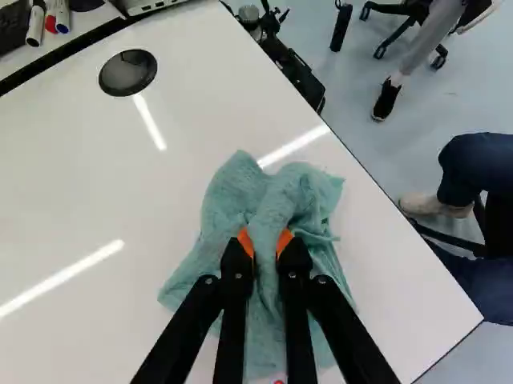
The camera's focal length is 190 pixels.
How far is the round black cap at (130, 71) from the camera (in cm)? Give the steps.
Real span ≈ 9.0 cm
Opposite edges: (101, 89), (154, 57)
Apparent span = √((154 − 101)² + (89 − 57)²) = 62 px
Distance = focal length × real span ÷ apparent span = 190 × 9.0 ÷ 62 = 27.6 cm
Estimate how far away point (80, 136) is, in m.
0.256
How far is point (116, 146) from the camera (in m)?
0.250
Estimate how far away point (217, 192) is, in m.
0.179
